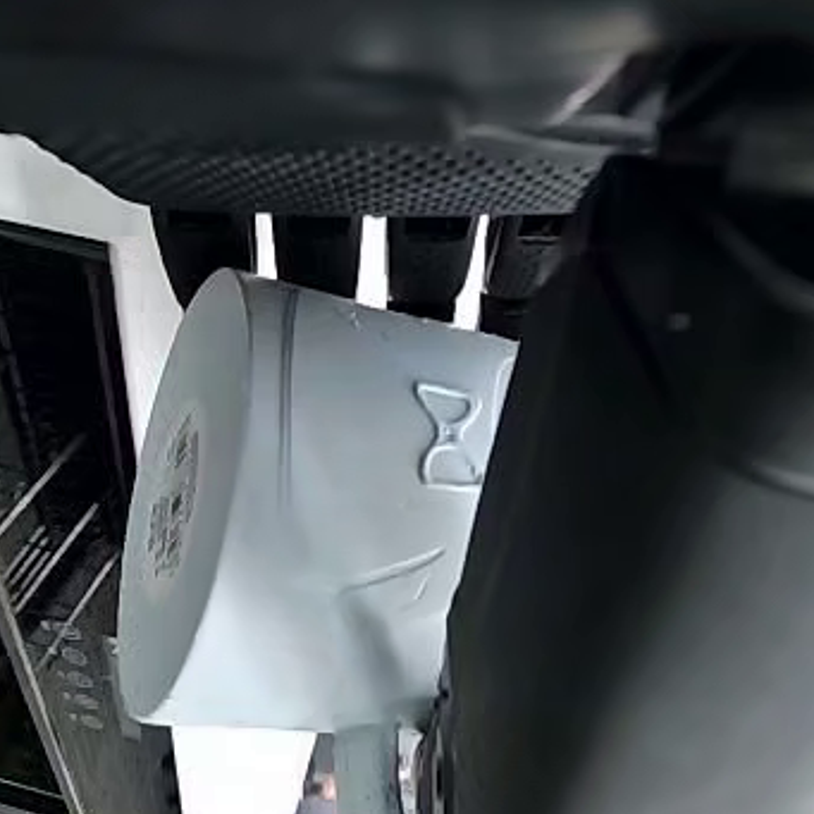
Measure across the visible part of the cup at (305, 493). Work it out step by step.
Real span ≈ 6.4 cm
Endpoints: (249, 728), (352, 301)
Span in the image = √((352 − 249)² + (728 − 301)²) = 439 px
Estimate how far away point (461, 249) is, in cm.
12.9
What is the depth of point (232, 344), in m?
0.10
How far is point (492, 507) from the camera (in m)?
0.06
